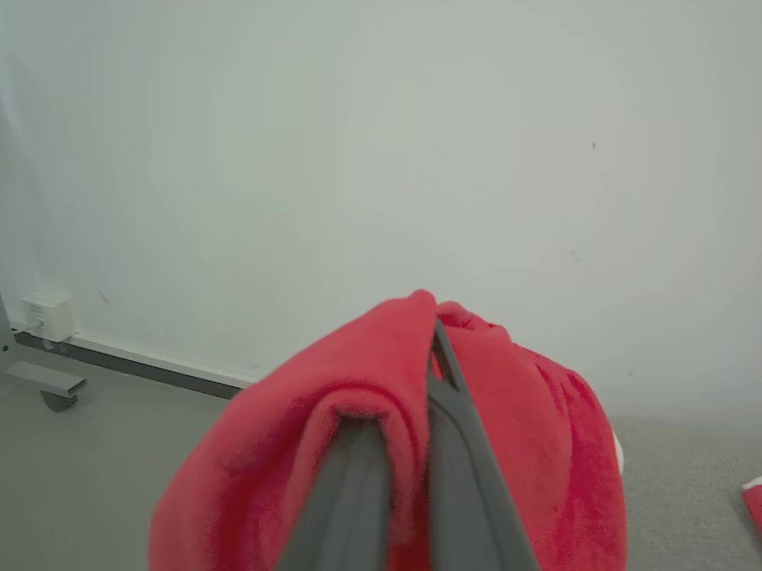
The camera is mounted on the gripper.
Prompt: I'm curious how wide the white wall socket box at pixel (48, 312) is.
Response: about 98 mm

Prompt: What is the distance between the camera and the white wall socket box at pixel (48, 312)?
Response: about 852 mm

